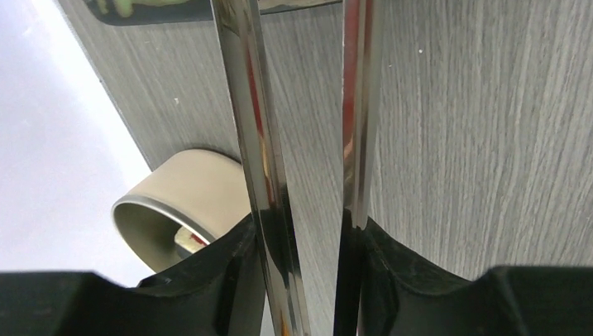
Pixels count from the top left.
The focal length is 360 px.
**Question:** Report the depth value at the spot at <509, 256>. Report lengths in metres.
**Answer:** Around 0.198 m.

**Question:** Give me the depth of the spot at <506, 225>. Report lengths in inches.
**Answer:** The camera is 7.4 in from the spot at <506, 225>.

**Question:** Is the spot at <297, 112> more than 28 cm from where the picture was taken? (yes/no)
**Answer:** No.

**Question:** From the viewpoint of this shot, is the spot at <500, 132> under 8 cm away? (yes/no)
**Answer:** No.

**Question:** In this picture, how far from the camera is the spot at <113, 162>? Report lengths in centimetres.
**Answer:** I'd say 33.0 cm.

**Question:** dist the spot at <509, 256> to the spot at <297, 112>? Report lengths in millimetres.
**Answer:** Just about 148 mm.

